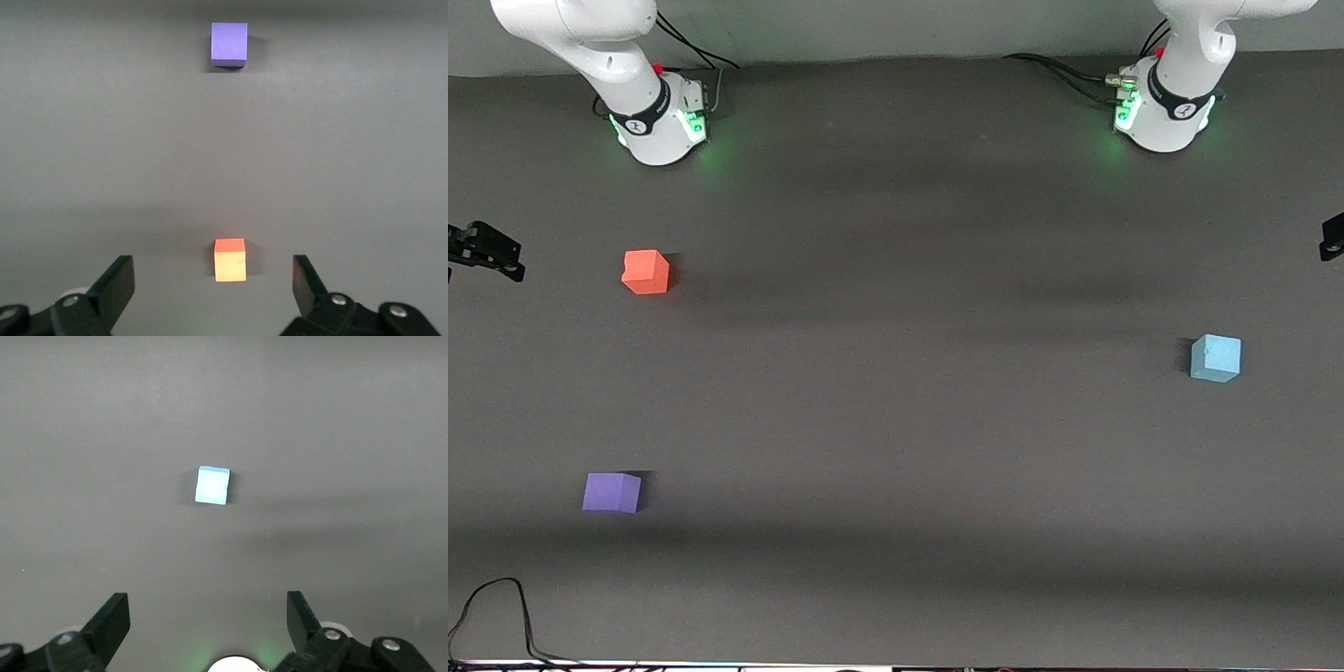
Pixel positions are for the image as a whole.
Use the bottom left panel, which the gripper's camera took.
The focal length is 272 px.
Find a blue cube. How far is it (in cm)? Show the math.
Pixel: (212, 485)
Edges: (197, 483), (227, 487)
Size in pixels = √((227 − 197)² + (487 − 483)²) = 30 px
Physical size ≈ 5.8 cm
Depth = focal length × physical size / size in pixels = 272 × 5.8 / 30 = 52.6 cm
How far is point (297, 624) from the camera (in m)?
0.130
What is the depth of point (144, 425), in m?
0.539
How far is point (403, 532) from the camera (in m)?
0.590
